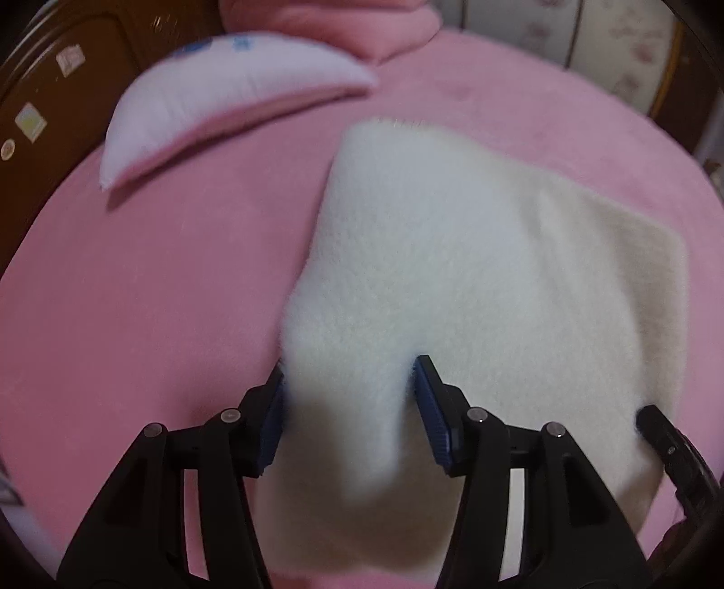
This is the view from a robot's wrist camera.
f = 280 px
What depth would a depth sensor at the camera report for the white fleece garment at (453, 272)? 12.1 cm.
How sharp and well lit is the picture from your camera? The picture is rather soft and blurry, with dim lighting and dark corners.
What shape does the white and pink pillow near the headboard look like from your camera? A crescent
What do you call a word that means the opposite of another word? An antonym
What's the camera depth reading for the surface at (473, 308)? 11.7 cm.
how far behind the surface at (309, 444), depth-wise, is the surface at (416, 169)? 4.9 cm.
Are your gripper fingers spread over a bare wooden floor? No
